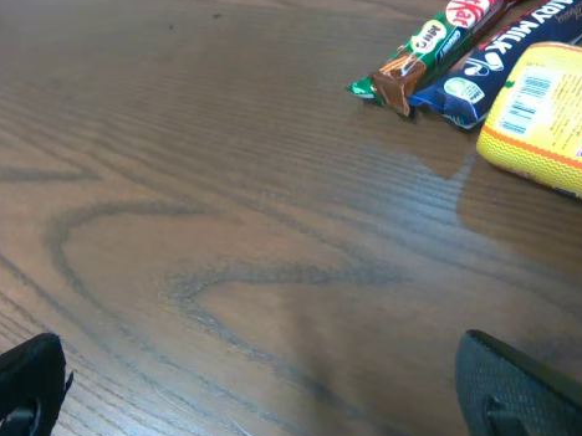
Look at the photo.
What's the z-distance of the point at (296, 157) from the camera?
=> Roughly 234 mm
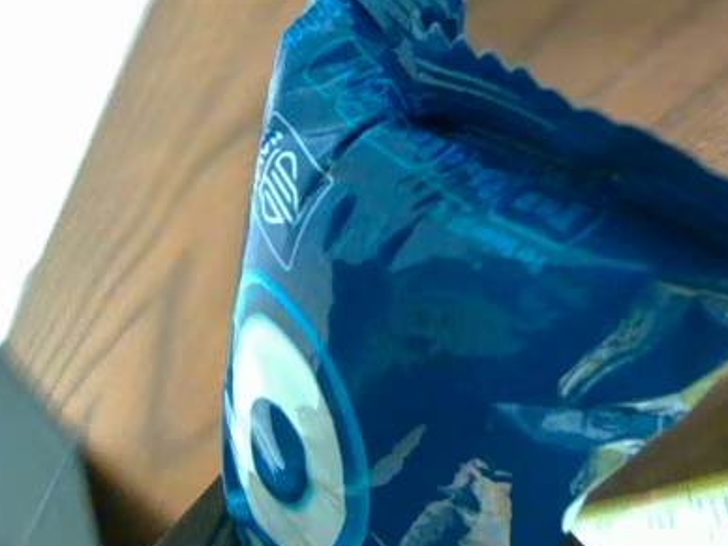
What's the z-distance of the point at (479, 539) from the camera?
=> Roughly 63 mm
